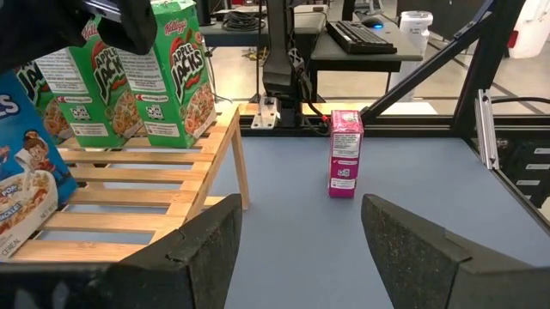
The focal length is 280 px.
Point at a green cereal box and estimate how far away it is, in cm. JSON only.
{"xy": [167, 73], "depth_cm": 22.5}
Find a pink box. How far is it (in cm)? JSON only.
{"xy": [346, 132], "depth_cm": 37.8}
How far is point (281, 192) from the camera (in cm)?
46.1
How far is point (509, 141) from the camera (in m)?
0.562
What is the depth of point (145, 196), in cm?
21.5
